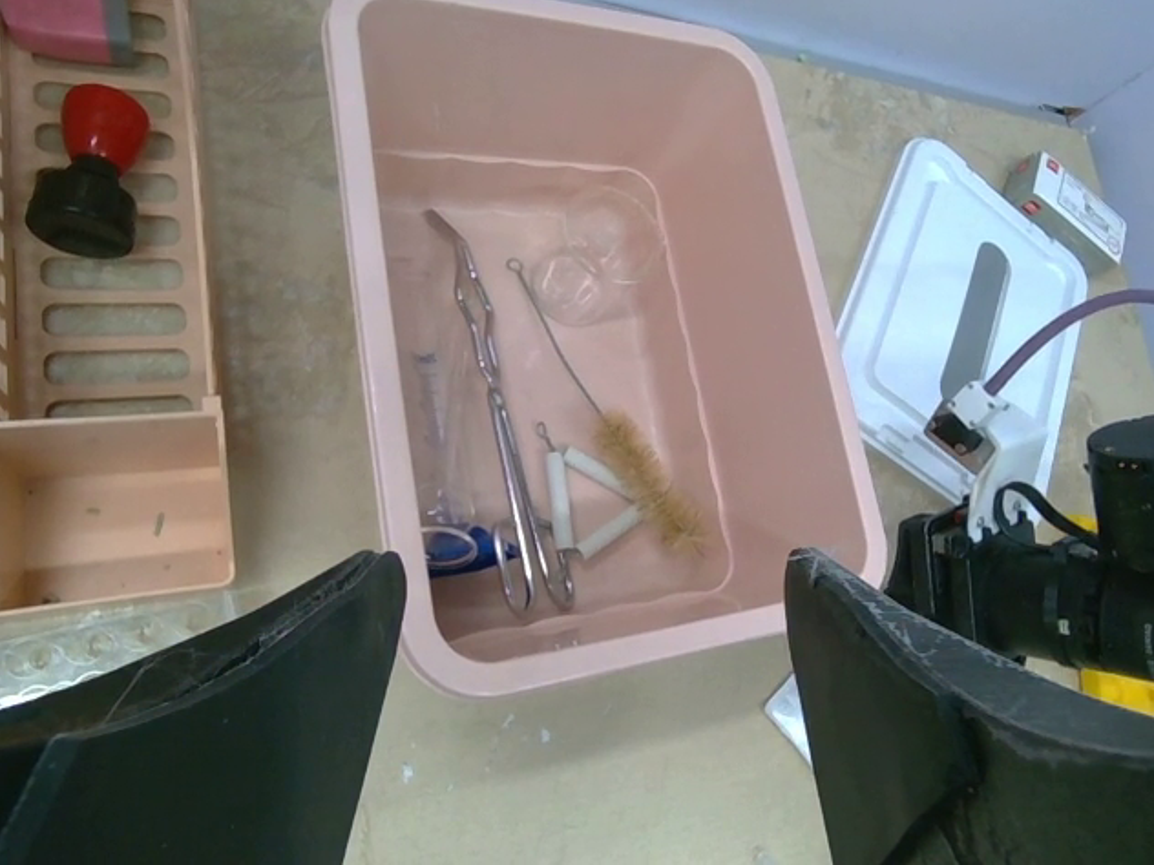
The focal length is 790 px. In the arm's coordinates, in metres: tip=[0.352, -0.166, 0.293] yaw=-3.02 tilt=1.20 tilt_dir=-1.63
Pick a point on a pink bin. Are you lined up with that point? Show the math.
Pink bin: at (515, 99)
Going straight down, the gripper lands at: (442, 626)
Error right in the picture ~ 0.024 m
Error up in the picture ~ 0.264 m
Picture right, in the arm's axes = (cos(yaw), sin(yaw)) = (cos(-3.02), sin(-3.02)) = (-0.993, -0.121)
Picture up, in the arm's axes = (-sin(yaw), cos(yaw)) = (0.121, -0.993)
Move = error right * picture right + error up * picture up = 0.024 * (-0.993, -0.121) + 0.264 * (0.121, -0.993) = (0.008, -0.265) m
Goal = tip + move = (0.352, -0.166) + (0.008, -0.265) = (0.360, -0.431) m
Length of the move = sqrt(0.008**2 + (-0.265)**2) = 0.265 m
Lined up (within 0.02 m)? 0.265 >= 0.02, so no
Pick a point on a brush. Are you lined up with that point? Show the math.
Brush: at (671, 513)
Going straight down, the gripper lands at: (442, 626)
Error right in the picture ~ 0.142 m
Error up in the picture ~ 0.076 m
Picture right, in the arm's axes = (cos(yaw), sin(yaw)) = (cos(-3.02), sin(-3.02)) = (-0.993, -0.121)
Picture up, in the arm's axes = (-sin(yaw), cos(yaw)) = (0.121, -0.993)
Move = error right * picture right + error up * picture up = 0.142 * (-0.993, -0.121) + 0.076 * (0.121, -0.993) = (-0.132, -0.093) m
Goal = tip + move = (0.352, -0.166) + (-0.132, -0.093) = (0.220, -0.259) m
Length of the move = sqrt((-0.132)**2 + (-0.093)**2) = 0.161 m
Lined up (within 0.02 m)? 0.161 >= 0.02, so no
